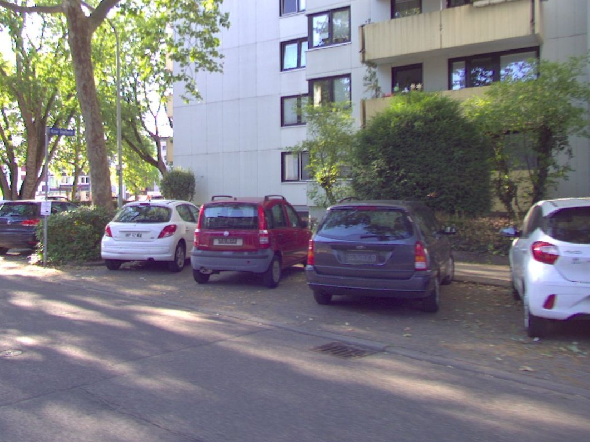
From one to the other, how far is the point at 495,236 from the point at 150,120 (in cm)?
3931

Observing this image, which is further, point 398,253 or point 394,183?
point 394,183

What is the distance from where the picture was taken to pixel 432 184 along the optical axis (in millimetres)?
13659

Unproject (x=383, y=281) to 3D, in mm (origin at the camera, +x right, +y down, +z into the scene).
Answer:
(1048, 708, 7161)

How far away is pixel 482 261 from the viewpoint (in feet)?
41.2

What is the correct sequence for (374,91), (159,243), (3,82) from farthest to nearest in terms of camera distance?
(3,82)
(374,91)
(159,243)

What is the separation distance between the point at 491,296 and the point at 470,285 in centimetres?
82

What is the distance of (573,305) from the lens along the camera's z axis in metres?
6.07

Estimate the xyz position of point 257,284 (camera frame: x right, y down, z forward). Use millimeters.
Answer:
(-673, 1061, 9681)

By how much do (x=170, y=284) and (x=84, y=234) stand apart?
3088 mm

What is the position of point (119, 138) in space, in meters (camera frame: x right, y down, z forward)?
(-6.72, -3.08, 20.55)

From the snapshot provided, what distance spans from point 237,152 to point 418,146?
16447mm

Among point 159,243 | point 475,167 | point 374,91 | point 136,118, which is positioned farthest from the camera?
point 136,118

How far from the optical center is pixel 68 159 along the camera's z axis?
55.9 meters

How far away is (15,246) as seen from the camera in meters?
13.5

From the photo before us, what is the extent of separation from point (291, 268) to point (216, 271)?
1.62m

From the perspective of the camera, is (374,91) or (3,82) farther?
(3,82)

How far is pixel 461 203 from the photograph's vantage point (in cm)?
1361

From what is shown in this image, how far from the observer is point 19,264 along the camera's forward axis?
1386 cm

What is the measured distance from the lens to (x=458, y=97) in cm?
2150

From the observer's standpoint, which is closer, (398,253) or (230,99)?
(398,253)

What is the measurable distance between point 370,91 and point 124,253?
14714 mm

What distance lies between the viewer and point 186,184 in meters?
29.1
